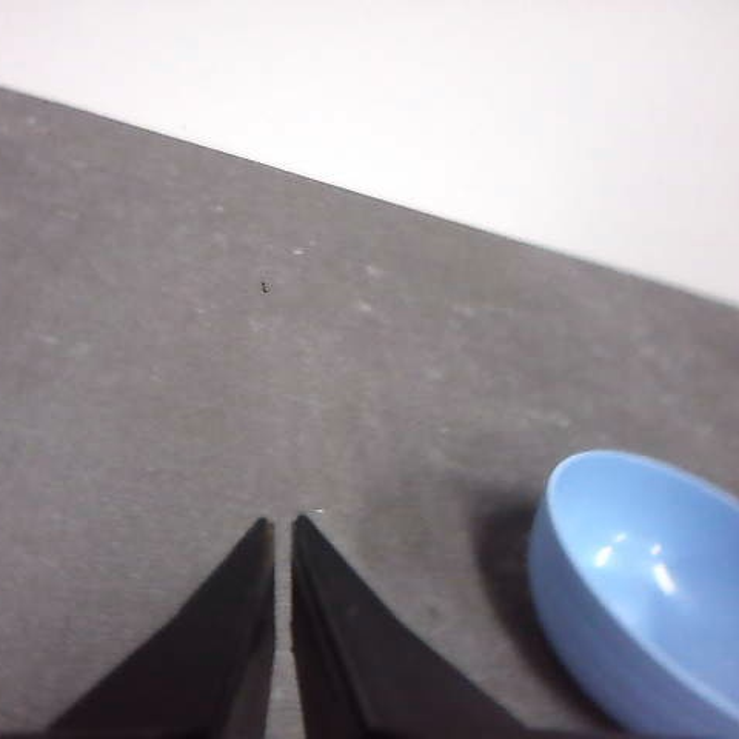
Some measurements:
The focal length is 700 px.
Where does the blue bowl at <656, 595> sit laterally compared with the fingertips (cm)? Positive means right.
+17
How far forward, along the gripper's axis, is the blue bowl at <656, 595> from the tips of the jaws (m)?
0.16
